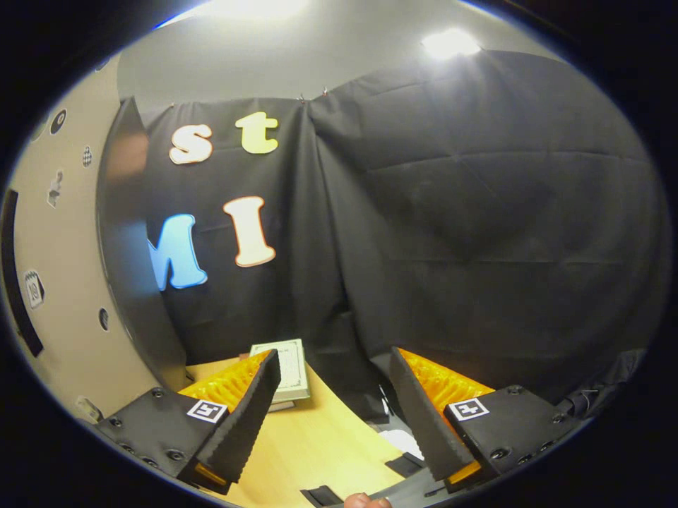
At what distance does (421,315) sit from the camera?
0.715 metres

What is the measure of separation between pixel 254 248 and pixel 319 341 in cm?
54.6

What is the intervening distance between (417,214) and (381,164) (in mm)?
252

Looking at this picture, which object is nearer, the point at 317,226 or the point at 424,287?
the point at 424,287

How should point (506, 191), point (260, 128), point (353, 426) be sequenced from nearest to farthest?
point (353, 426) < point (506, 191) < point (260, 128)

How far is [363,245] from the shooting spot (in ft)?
2.848

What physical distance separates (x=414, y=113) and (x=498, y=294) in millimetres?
715

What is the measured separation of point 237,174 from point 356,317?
84.8 cm

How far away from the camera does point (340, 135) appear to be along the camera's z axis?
859 mm

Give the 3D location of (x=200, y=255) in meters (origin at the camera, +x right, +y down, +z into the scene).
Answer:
(-0.516, 0.001, 0.727)

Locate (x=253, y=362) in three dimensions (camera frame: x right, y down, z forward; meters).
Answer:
(-0.054, 0.078, 0.120)

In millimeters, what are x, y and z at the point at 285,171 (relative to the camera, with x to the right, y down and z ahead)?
(-237, -421, 933)

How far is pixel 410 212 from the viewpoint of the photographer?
0.706 meters

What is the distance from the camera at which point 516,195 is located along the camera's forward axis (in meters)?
0.443

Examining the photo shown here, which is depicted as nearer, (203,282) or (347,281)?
(203,282)

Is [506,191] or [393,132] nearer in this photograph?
[506,191]

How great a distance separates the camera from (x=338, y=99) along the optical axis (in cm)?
84.6

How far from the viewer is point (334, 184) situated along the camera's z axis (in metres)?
0.922

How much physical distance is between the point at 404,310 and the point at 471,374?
0.376 m

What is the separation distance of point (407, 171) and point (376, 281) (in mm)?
474

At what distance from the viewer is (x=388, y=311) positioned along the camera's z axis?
81.5 cm

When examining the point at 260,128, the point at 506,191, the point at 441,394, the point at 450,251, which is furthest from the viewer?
the point at 260,128

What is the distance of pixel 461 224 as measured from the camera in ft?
1.923
